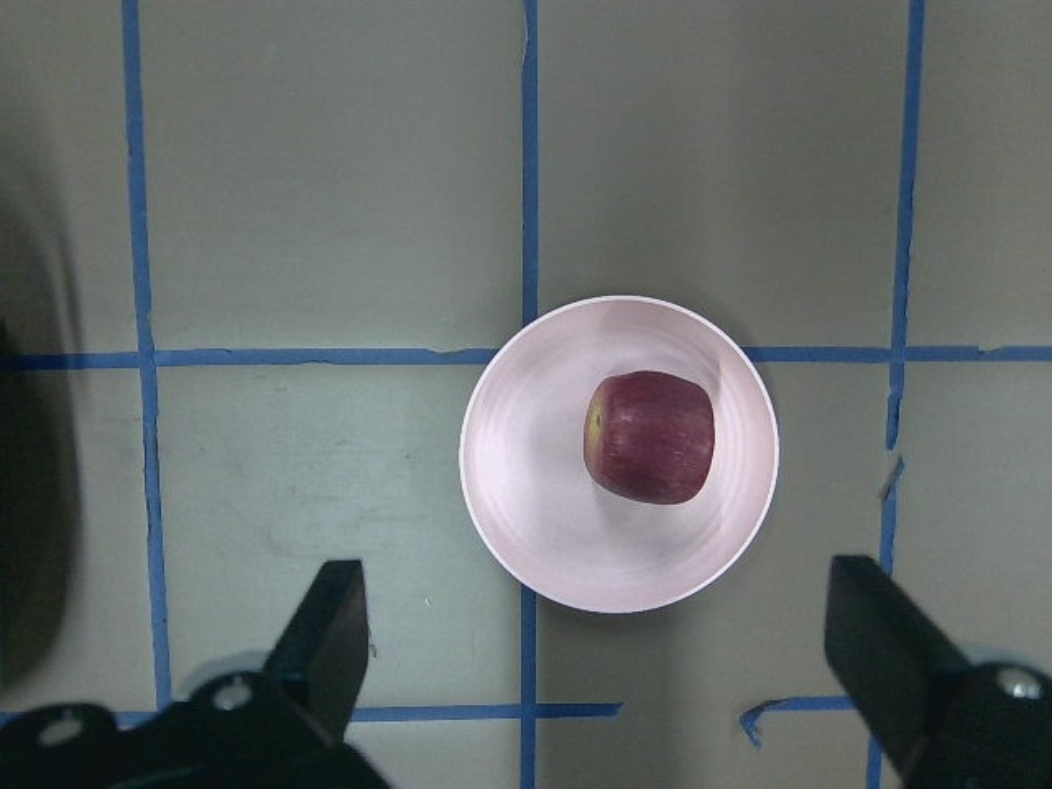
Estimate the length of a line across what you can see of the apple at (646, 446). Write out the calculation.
Physical size ≈ 7.4 cm
Opposite edges: (636, 502), (661, 373)
Size in pixels = √((661 − 636)² + (502 − 373)²) = 131 px
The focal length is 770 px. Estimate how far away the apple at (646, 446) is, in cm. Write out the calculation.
Depth = focal length × physical size ÷ size in pixels = 770 × 7.4 ÷ 131 = 43.5 cm
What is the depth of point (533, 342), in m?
0.47
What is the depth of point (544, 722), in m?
0.52
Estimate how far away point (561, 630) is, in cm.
51.1
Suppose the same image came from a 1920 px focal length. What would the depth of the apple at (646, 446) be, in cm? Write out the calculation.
Depth = focal length × physical size ÷ size in pixels = 1920 × 7.4 ÷ 131 = 108.5 cm
